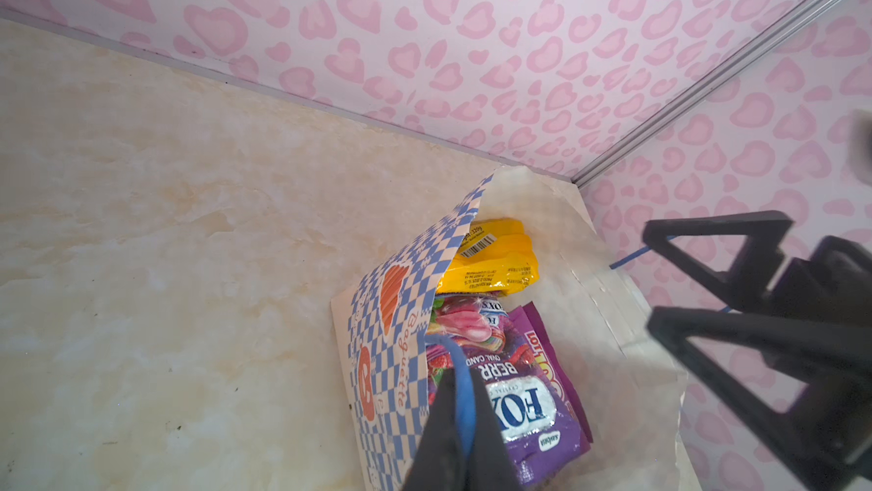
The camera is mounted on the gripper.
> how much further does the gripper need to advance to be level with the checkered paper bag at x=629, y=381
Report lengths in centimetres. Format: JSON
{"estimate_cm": 13.5}
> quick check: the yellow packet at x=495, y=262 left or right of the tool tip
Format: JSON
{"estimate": "right"}
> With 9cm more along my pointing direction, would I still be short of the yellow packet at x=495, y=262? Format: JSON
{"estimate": true}
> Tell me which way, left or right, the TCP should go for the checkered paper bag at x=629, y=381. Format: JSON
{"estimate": "right"}
